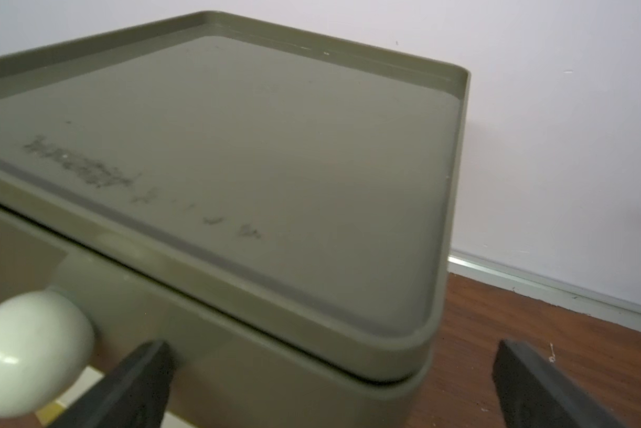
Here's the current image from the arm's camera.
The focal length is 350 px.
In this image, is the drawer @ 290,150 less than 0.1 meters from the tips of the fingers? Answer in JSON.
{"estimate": true}
